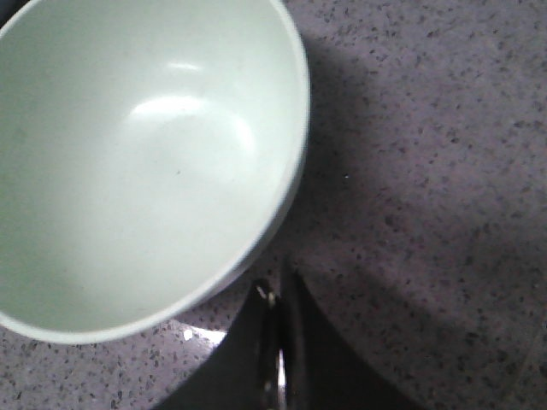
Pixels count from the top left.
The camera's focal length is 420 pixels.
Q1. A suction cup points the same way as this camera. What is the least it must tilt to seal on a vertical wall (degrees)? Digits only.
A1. 68

